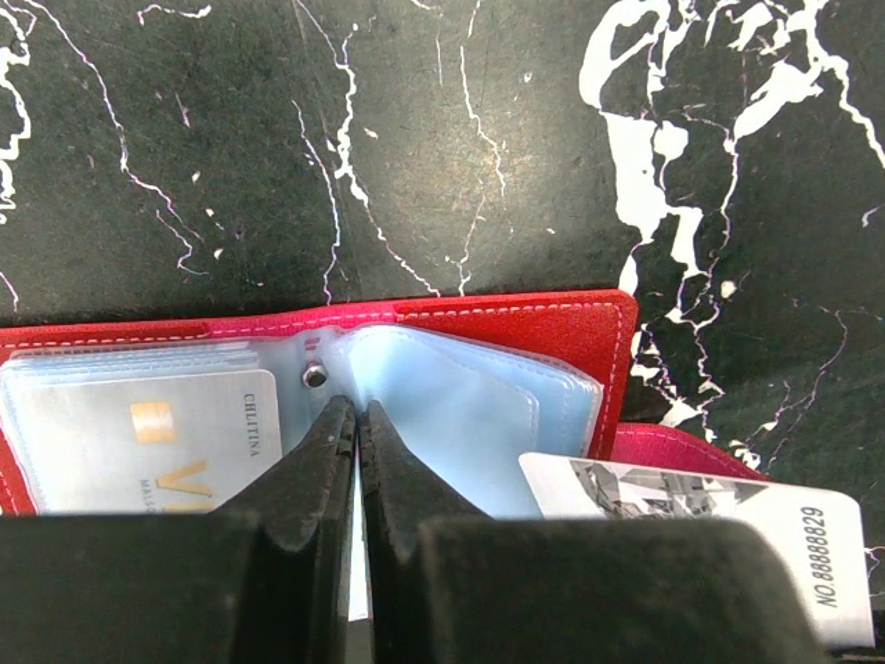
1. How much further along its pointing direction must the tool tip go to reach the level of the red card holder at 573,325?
Approximately 1.3 cm.
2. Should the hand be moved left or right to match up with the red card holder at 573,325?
Right.
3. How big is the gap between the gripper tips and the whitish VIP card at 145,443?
Approximately 5.1 cm.
